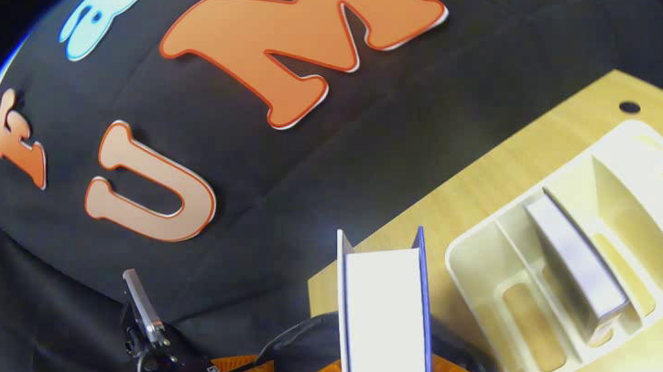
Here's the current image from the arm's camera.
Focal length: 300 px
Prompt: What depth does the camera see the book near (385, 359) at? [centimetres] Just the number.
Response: 9.2

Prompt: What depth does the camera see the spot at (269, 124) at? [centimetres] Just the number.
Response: 47.7

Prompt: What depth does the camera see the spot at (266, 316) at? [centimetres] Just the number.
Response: 81.7

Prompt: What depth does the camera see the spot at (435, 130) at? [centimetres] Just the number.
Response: 54.9

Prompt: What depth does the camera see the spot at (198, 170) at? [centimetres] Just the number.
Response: 50.2

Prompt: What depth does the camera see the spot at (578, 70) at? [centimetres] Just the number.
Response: 45.0

